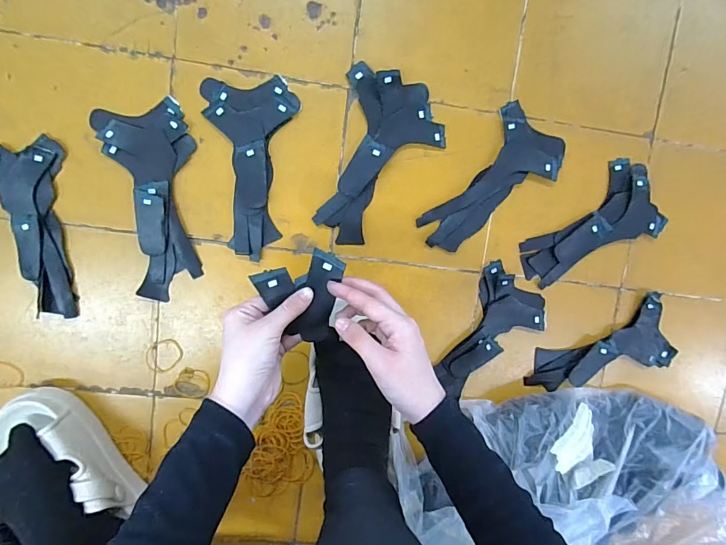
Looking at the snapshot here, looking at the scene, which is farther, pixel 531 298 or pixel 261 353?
pixel 531 298

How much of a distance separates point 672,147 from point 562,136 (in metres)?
0.151

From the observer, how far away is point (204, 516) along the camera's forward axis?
31.0 cm

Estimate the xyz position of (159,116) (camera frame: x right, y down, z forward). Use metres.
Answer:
(-0.231, -0.176, 0.458)

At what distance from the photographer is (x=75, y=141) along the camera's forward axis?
447 millimetres

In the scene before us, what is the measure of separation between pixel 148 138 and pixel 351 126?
23.2 centimetres

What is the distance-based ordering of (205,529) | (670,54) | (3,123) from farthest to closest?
(670,54) > (3,123) > (205,529)

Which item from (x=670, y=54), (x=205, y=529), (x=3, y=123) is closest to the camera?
(x=205, y=529)

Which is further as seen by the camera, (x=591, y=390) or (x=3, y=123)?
(x=591, y=390)

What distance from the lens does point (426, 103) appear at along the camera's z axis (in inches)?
19.26

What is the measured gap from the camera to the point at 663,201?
53.7 cm

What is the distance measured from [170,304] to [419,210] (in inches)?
12.93

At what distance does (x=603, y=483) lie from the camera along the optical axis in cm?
51.1

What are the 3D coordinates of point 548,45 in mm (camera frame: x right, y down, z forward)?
(229, -280, 498)

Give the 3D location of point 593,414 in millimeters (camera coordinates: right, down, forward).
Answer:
(313, 192, 550)

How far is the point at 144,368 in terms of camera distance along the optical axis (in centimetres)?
50.3

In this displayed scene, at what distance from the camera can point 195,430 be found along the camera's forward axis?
0.321 metres

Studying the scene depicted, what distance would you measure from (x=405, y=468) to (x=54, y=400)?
0.421 metres

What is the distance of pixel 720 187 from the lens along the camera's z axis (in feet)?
1.800

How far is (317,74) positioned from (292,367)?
1.194 ft

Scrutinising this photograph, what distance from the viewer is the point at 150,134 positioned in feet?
1.507

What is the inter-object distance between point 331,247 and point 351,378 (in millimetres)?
162

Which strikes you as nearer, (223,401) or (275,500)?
(223,401)
